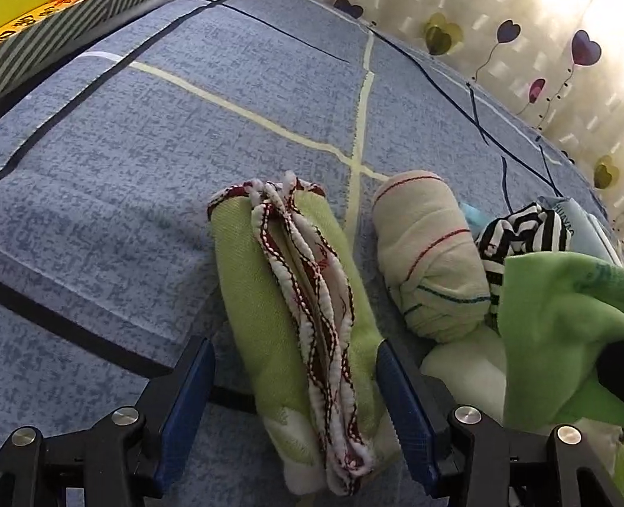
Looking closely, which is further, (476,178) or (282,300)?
(476,178)

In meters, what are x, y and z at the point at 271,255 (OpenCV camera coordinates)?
(-0.012, 0.001, 0.112)

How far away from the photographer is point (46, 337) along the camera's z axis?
95 mm

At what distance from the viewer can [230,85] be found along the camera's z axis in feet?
0.70

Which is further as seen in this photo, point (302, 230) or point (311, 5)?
point (311, 5)

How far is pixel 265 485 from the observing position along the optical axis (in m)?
0.10

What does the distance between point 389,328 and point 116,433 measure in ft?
0.42

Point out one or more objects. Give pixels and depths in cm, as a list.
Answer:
- blue bedspread (70,210): 11.9 cm

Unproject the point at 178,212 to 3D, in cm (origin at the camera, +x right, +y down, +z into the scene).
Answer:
(-5.6, -1.7, 14.5)

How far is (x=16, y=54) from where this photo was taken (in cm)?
13.1

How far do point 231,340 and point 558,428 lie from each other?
110mm

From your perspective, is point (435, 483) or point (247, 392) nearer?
point (435, 483)

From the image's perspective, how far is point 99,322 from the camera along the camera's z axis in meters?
0.11

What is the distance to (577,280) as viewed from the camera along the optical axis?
0.334 feet

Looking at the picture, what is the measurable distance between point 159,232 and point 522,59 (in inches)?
23.36

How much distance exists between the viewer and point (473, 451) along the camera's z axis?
6.3cm

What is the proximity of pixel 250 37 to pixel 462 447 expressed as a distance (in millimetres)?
308

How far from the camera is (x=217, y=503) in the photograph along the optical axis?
94mm
